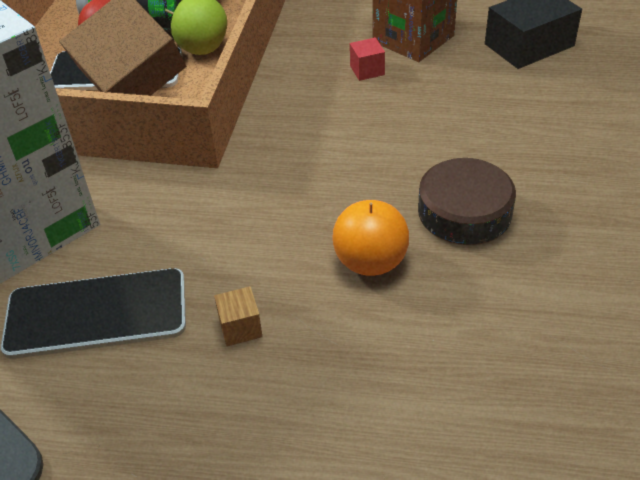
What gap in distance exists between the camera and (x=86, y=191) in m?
0.737

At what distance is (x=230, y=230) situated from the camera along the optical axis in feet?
2.490

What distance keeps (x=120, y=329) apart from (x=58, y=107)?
0.186m

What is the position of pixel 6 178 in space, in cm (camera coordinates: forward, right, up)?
(67.1, -25.3, 5.0)

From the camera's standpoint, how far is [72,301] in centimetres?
69.7

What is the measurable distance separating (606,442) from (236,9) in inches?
26.52

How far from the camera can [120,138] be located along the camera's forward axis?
81.3 cm

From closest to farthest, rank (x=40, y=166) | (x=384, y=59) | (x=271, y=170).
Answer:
(x=40, y=166) < (x=271, y=170) < (x=384, y=59)

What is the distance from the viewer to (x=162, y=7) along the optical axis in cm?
93.6

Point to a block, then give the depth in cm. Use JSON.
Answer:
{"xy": [531, 29], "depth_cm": 88.2}

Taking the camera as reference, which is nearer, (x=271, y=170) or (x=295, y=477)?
(x=295, y=477)

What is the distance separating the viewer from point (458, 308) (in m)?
0.686

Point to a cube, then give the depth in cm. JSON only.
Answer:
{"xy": [367, 59], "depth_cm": 89.3}

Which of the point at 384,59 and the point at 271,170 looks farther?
the point at 384,59

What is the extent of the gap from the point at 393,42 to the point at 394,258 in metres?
0.348

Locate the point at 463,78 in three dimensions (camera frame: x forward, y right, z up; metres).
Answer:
(0.905, 0.156, 0.176)

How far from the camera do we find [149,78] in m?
0.818

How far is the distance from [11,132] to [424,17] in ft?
1.490

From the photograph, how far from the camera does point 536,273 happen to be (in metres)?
0.708
